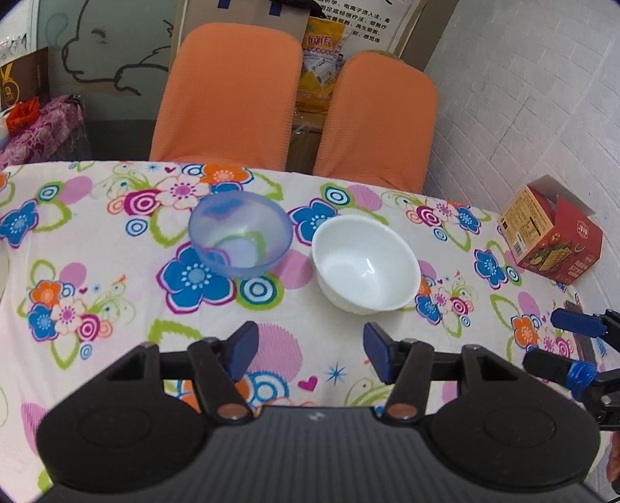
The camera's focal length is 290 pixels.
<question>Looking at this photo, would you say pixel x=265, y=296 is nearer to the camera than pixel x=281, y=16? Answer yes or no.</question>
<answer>Yes.</answer>
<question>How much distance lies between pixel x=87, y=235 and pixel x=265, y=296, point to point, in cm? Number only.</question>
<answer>22.2</answer>
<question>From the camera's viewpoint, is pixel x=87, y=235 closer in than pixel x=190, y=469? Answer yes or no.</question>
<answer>No.</answer>
